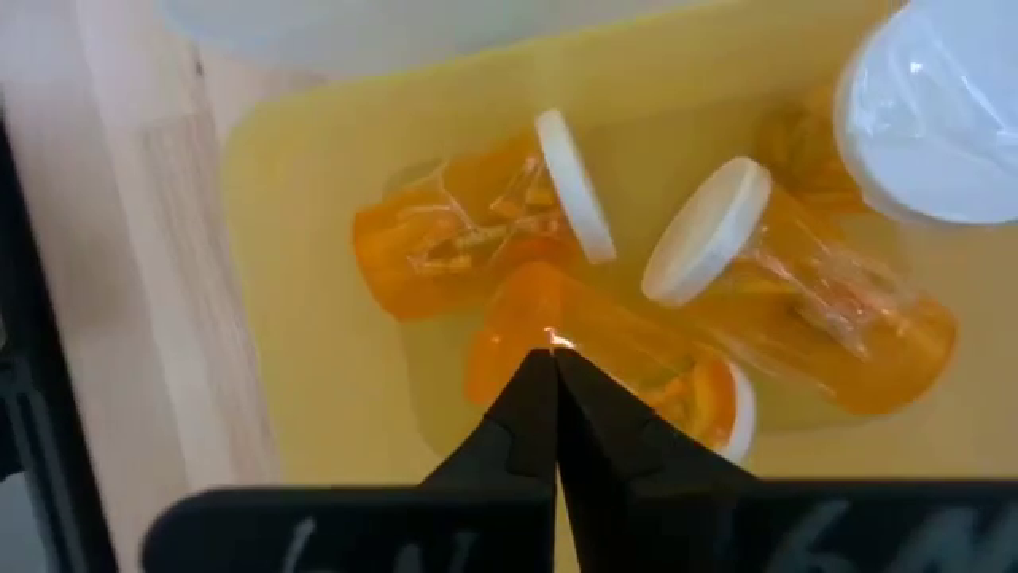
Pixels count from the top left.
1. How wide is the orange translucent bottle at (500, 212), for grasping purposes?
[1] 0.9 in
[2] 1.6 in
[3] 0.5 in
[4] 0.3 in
2
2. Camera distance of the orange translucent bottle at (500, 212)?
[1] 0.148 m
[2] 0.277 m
1
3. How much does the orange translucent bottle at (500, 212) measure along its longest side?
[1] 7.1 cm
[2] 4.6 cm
1
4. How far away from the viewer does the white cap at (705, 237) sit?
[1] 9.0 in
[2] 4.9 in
2
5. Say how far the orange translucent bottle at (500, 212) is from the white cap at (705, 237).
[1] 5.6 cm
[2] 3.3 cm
1
